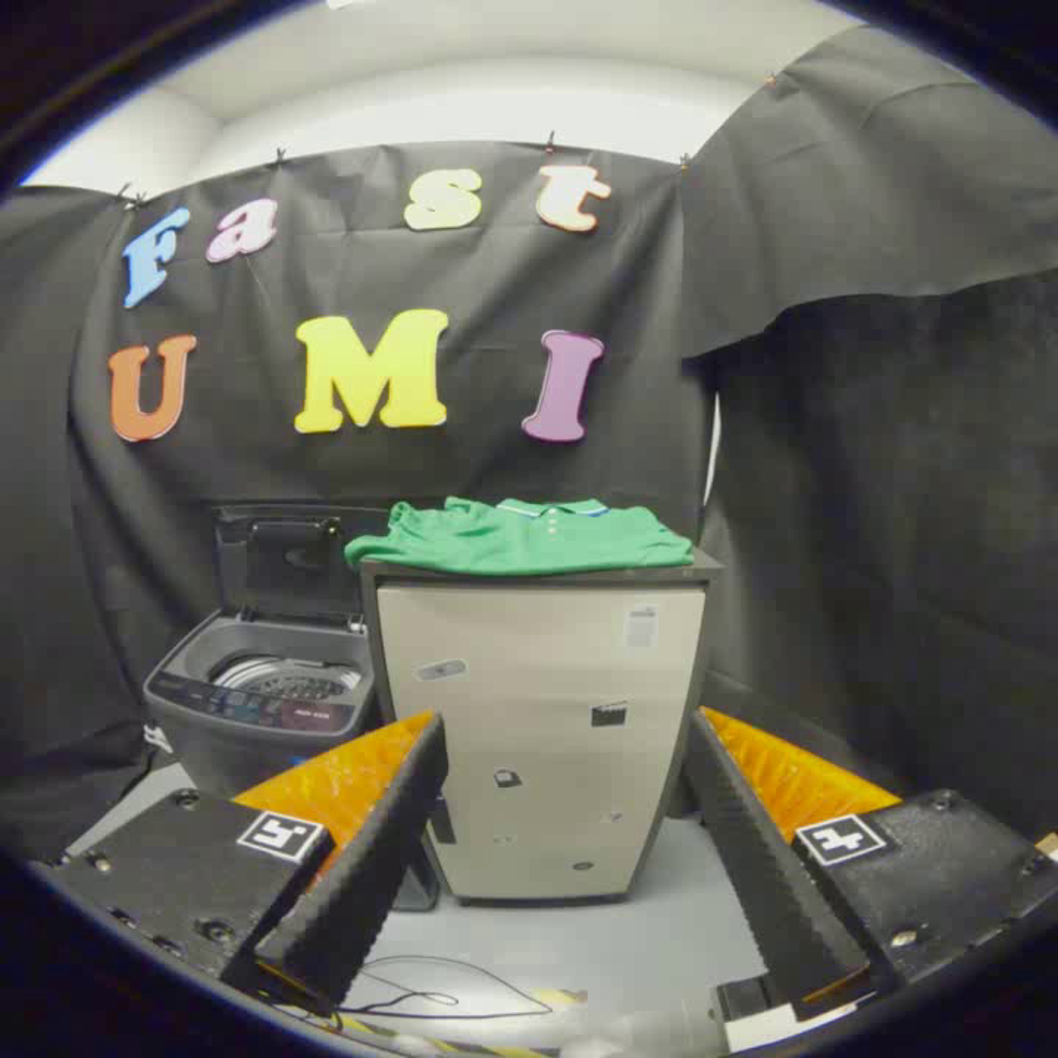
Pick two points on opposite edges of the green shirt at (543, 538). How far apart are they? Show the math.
Real span ≈ 36.6 cm
Endpoints: (385, 535), (690, 541)
Span in the image = √((690 − 385)² + (541 − 535)²) = 305 px
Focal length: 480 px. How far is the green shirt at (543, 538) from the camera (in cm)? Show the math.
Distance from the camera = focal length × real span ÷ span in the image = 480 × 36.6 ÷ 305 = 57.6 cm
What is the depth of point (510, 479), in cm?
107.2
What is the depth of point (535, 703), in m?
0.526
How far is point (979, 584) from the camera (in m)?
0.416
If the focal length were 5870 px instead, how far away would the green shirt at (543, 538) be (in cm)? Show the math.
Distance from the camera = focal length × real span ÷ span in the image = 5870 × 36.6 ÷ 305 = 704.4 cm
